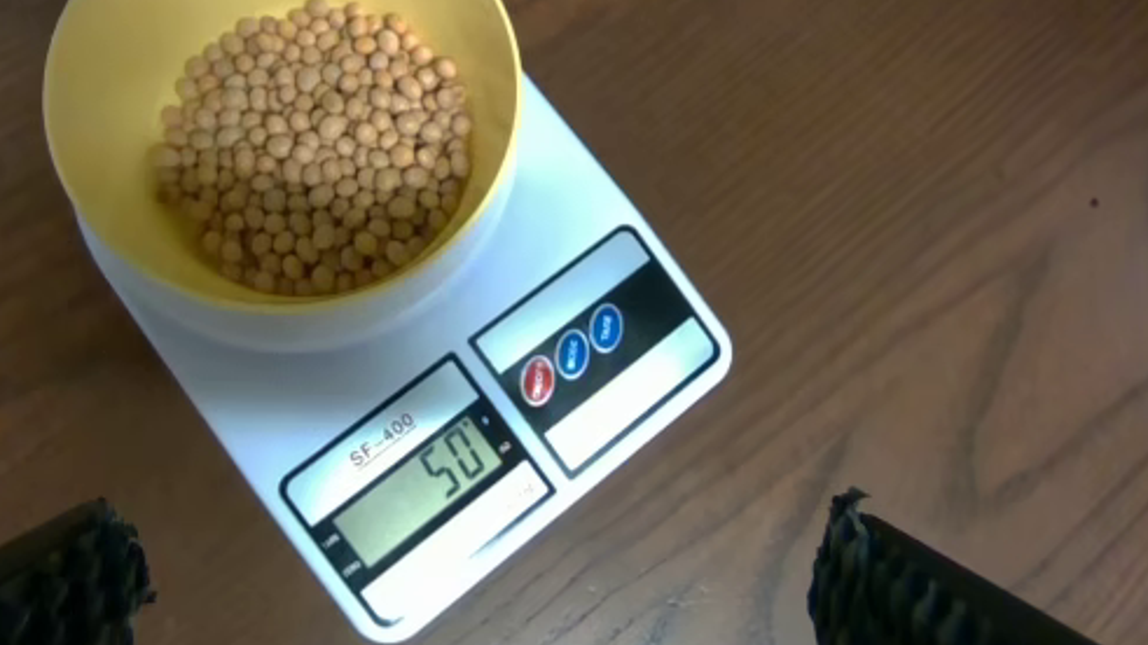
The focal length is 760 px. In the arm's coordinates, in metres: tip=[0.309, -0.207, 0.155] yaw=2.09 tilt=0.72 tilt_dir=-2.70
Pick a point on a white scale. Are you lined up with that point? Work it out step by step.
White scale: pixel (419, 440)
Going straight down, the gripper lands at: (444, 519)
Offset right in the picture: about -0.009 m
Offset up in the picture: about 0.023 m
Picture right, in the arm's axes = (cos(yaw), sin(yaw)) = (cos(2.09), sin(2.09)) = (-0.496, 0.868)
Picture up, in the arm's axes = (-sin(yaw), cos(yaw)) = (-0.868, -0.496)
Move = offset right * picture right + offset up * picture up = -0.009 * (-0.496, 0.868) + 0.023 * (-0.868, -0.496) = (-0.015, -0.019) m
Target = tip + move = (0.309, -0.207) + (-0.015, -0.019) = (0.294, -0.226) m
Length of the move = sqrt((-0.015)^2 + (-0.019)^2) = 0.024 m
Lined up (within 0.02 m)? 0.024 >= 0.02, so no
